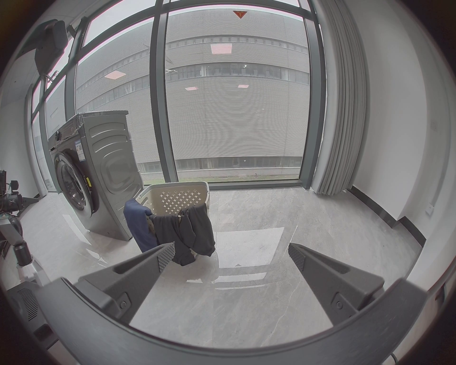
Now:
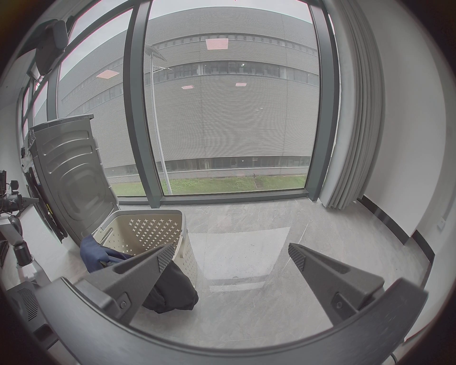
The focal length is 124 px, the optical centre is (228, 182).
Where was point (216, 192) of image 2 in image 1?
[223, 181]
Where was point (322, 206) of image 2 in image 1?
[314, 193]
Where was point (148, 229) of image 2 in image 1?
[175, 199]
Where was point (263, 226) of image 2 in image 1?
[263, 205]
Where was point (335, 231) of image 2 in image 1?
[324, 211]
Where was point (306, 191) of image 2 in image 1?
[300, 181]
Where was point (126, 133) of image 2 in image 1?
[148, 129]
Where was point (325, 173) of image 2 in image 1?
[315, 165]
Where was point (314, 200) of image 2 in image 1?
[307, 188]
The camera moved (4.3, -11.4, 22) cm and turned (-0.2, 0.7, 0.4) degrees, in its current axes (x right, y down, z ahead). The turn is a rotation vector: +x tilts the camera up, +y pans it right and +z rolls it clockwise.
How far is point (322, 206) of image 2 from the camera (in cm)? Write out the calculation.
In image 1: (314, 193)
Lens distortion: too large to triangulate
Depth: about 95.8 cm
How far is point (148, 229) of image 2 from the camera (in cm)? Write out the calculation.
In image 1: (175, 199)
Lens distortion: too large to triangulate
Depth: about 49.7 cm
